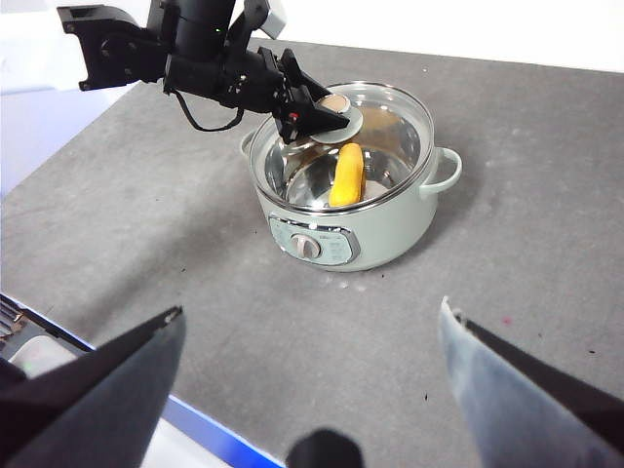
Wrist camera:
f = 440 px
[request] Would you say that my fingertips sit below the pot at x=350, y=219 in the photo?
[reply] Yes
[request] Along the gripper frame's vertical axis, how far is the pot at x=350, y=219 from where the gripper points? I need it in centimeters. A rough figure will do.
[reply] Down 9 centimeters
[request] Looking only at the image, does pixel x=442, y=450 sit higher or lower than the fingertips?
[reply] Lower
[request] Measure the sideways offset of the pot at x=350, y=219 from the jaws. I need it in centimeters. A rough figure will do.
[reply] Right 4 centimeters
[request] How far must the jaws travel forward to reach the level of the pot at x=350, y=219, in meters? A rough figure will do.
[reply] Approximately 0.35 meters
